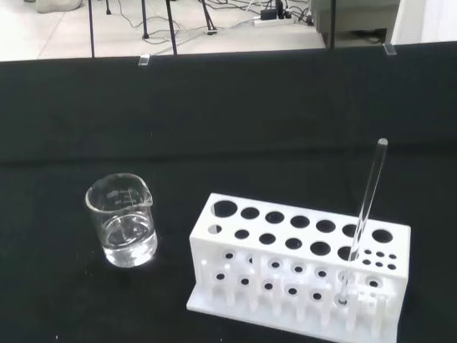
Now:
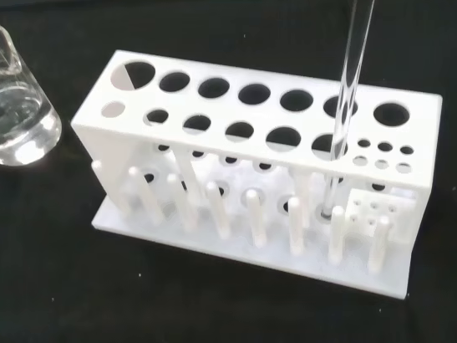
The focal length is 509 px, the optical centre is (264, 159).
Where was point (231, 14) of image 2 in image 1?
[266, 168]
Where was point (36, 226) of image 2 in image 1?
[147, 307]
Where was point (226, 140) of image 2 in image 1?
[287, 248]
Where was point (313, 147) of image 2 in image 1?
[338, 254]
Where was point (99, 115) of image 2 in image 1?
[206, 232]
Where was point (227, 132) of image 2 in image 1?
[286, 244]
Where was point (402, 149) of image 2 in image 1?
[390, 256]
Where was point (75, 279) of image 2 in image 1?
[178, 342]
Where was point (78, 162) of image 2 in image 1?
[171, 265]
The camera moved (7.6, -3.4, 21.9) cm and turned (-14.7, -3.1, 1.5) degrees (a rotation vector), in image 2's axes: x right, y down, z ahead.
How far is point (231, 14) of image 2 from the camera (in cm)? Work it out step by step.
Same point in image 1: (266, 168)
Lens distortion: small
With the camera's turn undone = (266, 168) rotated by (14.7, 3.1, -1.5) degrees = (293, 34)
Parallax in x = 293 − 231 = 62 px
Pixels from centre = 293 − 264 = 29 px
Depth = (focal length × move right − pixels from centre × move ahead) ÷ parallax = (509 × 7.6 − 29 × 21.9) ÷ 62 = (3868.4 − 635.1) ÷ 62 = 3233.3 ÷ 62 = 52.2 cm
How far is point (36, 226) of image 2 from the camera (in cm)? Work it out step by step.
Same point in image 1: (147, 307)
Lens distortion: small
With the camera's turn undone = (147, 307) rotated by (14.7, 3.1, -1.5) degrees = (182, 174)
Parallax in x = 182 − 36 = 146 px
Pixels from centre = 182 − 264 = -82 px
Depth = (focal length × move right − pixels from centre × move ahead) ÷ parallax = (509 × 7.6 − (-82) × 21.9) ÷ 146 = (3868.4 − (-1795.8)) ÷ 146 = 5664.2 ÷ 146 = 38.8 cm
